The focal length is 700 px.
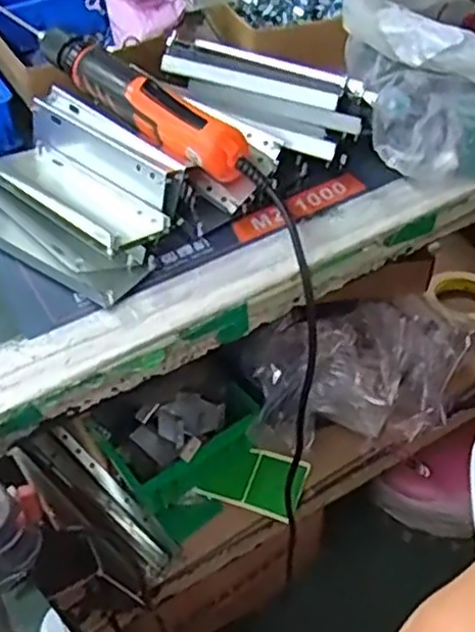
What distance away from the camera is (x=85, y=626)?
2.401ft

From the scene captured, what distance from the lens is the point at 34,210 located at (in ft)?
1.874

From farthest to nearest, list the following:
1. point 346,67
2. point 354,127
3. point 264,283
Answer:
point 346,67 > point 354,127 > point 264,283

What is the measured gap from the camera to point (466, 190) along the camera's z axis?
0.608 meters

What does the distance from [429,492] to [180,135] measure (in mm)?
701

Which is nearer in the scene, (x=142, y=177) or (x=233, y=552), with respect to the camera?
(x=142, y=177)

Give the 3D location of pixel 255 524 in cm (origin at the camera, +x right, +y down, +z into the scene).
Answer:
(2.2, 24.6, 82.1)

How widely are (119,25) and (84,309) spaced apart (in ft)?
1.116

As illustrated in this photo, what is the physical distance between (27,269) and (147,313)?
0.375ft

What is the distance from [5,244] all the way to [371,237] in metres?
0.302

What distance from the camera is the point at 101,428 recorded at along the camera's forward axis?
32.51 inches

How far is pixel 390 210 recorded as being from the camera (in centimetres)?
60.0

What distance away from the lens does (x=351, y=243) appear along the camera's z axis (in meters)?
0.569

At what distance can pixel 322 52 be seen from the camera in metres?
0.695

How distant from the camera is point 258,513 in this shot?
820 mm

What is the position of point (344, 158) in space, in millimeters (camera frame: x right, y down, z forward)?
(97, -142, 630)

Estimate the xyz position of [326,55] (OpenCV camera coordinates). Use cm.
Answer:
(8.9, -26.0, 69.5)

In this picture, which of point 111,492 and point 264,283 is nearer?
point 264,283

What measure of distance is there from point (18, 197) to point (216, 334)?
206 mm

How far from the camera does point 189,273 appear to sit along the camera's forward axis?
21.74 inches

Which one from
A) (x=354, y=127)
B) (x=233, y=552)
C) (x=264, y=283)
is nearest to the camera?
(x=264, y=283)

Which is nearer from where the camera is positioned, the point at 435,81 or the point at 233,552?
the point at 435,81

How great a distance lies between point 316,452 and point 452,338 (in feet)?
0.792
